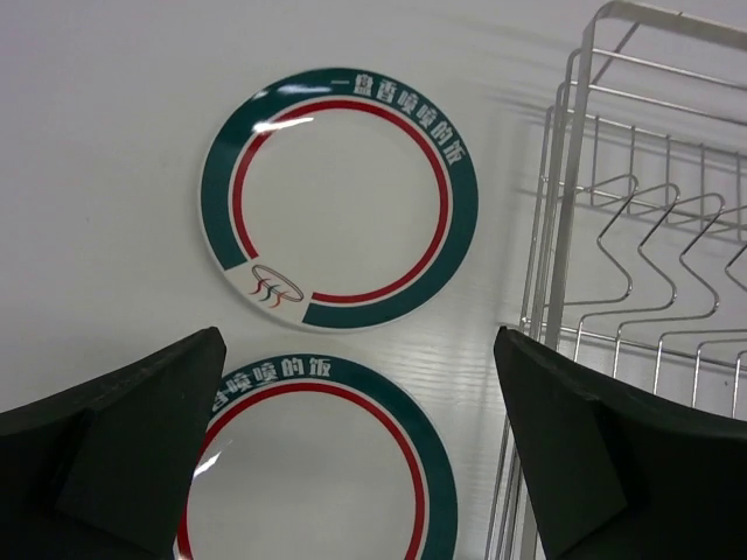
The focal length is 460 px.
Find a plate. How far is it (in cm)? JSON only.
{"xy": [339, 187], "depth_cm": 34.4}
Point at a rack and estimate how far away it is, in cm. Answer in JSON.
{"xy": [642, 198], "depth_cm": 37.0}
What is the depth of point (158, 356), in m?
0.114
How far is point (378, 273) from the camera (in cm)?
33.2
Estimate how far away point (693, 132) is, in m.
0.388
